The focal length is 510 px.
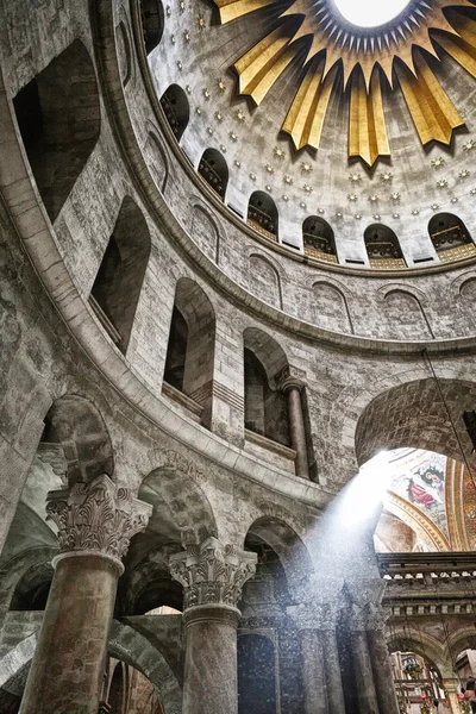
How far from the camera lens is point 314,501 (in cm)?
912

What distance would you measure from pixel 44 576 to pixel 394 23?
19.7m

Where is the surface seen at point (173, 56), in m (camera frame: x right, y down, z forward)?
(-1.61, -7.48, 12.70)

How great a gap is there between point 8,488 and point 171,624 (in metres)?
6.00

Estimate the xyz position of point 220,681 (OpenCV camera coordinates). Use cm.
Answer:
(-22, 408, 642)

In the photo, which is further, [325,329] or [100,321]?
[325,329]

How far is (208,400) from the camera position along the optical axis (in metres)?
9.16

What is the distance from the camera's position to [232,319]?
1116 centimetres

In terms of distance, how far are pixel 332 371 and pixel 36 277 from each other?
7691 mm

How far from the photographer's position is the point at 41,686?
4953 millimetres

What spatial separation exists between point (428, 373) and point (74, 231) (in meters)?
9.08

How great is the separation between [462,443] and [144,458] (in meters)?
10.0

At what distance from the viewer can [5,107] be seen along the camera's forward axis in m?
5.20

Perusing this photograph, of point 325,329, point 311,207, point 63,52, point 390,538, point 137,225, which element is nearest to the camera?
point 63,52

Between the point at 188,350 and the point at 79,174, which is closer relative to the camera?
the point at 79,174

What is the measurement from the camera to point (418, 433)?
45.5 ft

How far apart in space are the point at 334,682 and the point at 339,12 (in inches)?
758

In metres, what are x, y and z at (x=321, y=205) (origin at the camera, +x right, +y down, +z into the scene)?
(2.73, -4.94, 16.61)

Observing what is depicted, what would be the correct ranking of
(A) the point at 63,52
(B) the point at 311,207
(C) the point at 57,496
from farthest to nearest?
(B) the point at 311,207 > (A) the point at 63,52 > (C) the point at 57,496

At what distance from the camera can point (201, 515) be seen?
25.3 ft

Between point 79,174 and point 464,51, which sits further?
point 464,51

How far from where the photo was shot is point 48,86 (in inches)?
323

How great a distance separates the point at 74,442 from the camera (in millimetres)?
6625
